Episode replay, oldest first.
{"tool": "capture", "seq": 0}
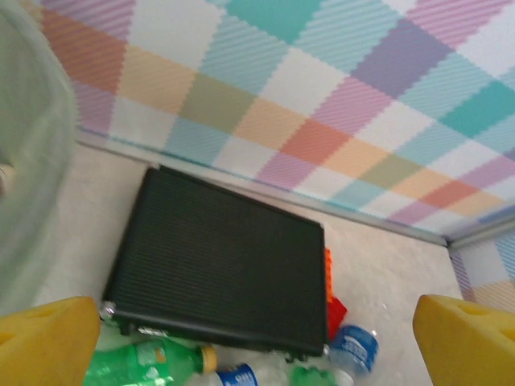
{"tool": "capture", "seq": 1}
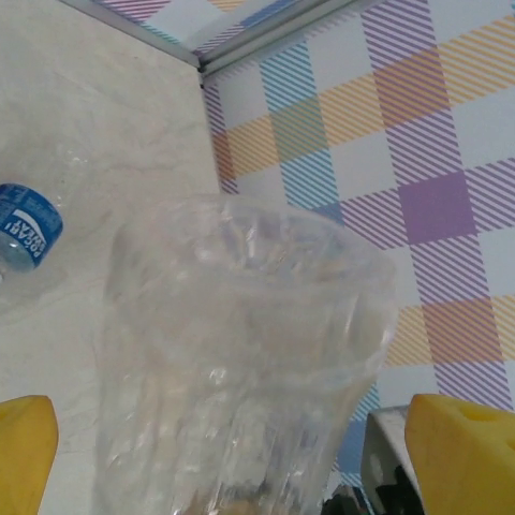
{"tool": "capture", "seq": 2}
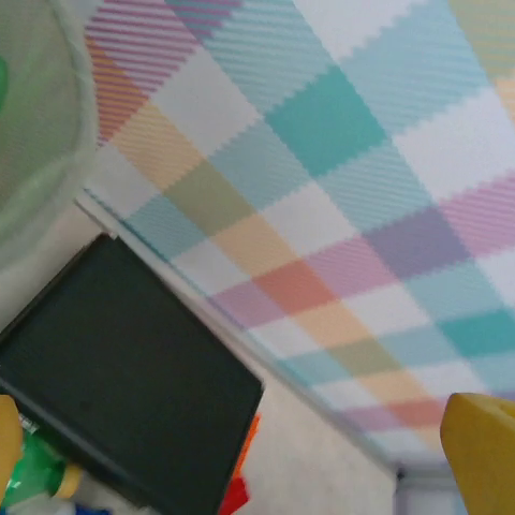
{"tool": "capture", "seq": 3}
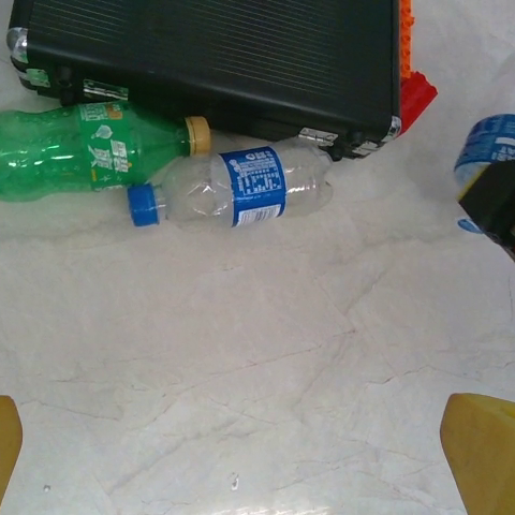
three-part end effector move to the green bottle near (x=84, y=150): 9 centimetres to the left, 2 centimetres up, 21 centimetres forward
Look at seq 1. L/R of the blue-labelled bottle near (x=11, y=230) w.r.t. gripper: Left
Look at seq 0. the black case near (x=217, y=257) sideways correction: 5 centimetres to the left
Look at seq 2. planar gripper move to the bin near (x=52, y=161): 9 centimetres to the left, 2 centimetres up
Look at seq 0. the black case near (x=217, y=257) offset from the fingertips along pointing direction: 26 centimetres
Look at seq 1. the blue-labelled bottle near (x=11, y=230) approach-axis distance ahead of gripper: 23 centimetres
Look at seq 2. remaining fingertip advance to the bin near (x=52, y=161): 14 centimetres
